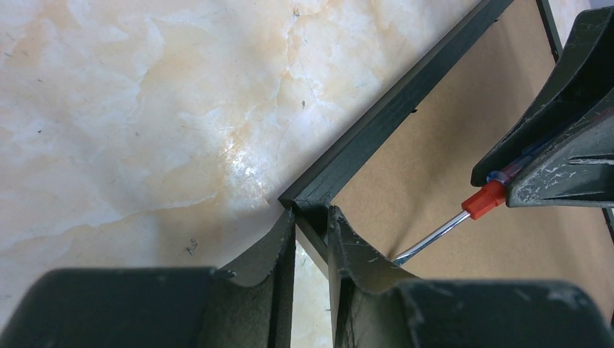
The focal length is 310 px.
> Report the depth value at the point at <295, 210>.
Roughly 15.2 centimeters.
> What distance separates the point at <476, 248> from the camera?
The camera is 23.4 centimeters from the point at <476, 248>.
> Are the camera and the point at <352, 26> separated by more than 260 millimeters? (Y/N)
N
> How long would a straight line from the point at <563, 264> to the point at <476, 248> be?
roughly 17.3 centimeters
